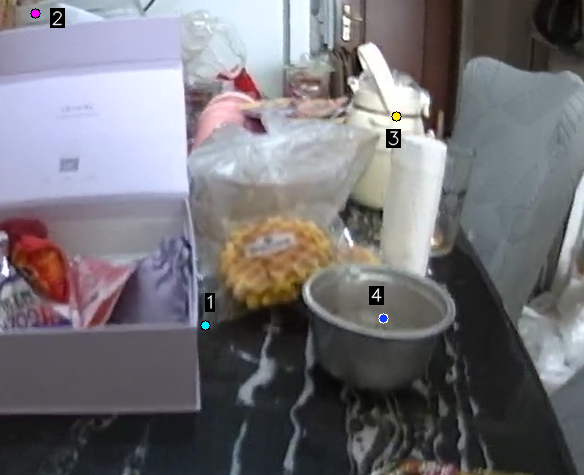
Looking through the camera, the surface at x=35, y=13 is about 73 centimetres away.
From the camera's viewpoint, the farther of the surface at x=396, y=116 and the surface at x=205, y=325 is the surface at x=396, y=116.
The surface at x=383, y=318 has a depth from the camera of 40 centimetres.
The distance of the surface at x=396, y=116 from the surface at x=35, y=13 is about 54 centimetres.
